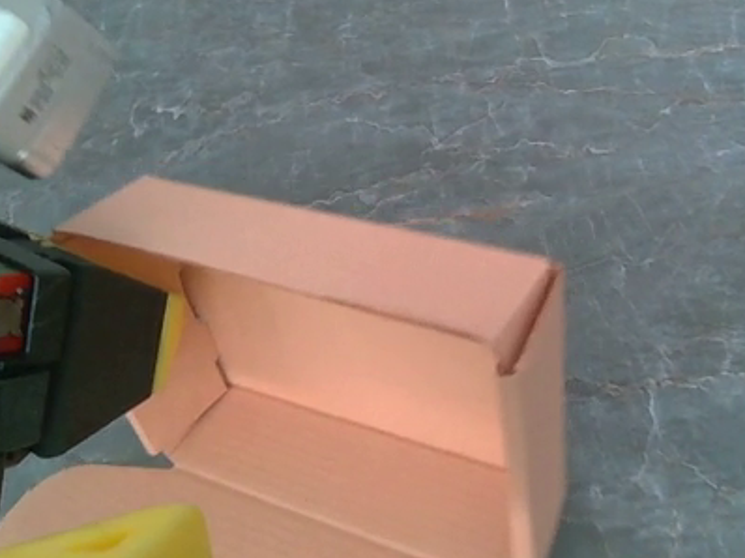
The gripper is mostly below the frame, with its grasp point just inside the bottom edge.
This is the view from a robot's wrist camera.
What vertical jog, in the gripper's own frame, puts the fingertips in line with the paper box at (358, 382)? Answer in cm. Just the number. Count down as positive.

8

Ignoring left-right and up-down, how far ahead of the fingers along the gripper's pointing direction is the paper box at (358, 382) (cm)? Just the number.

15

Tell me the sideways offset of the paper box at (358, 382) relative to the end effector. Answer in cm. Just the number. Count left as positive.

4

